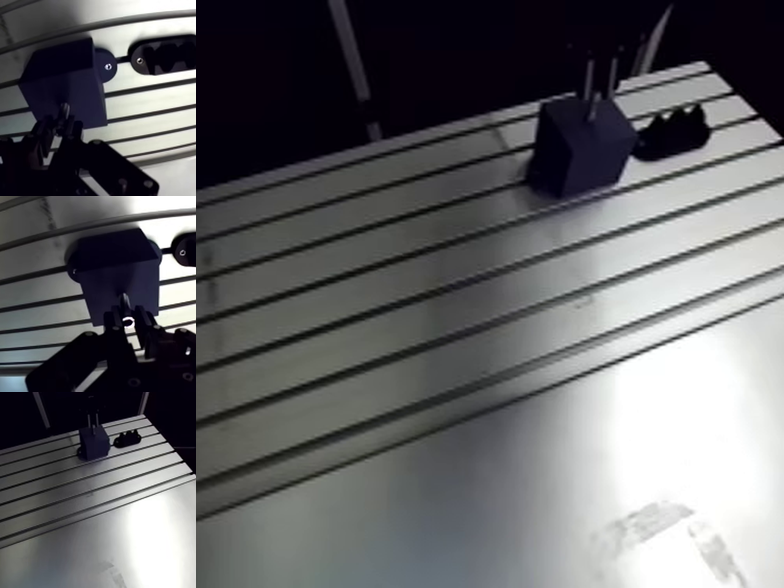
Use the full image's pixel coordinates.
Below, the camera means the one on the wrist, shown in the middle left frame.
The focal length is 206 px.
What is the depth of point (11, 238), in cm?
23.0
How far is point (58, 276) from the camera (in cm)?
26.9
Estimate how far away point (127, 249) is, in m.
0.194
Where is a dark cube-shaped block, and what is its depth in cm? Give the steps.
Pixel: (116, 261)
Edges: (79, 283), (158, 269)
Size in pixels = √((158 - 79)² + (283 - 269)²) = 80 px
Real size ≈ 7.5 cm
Distance from the camera = focal length · real size / size in pixels = 206 · 7.5 / 80 = 19.3 cm
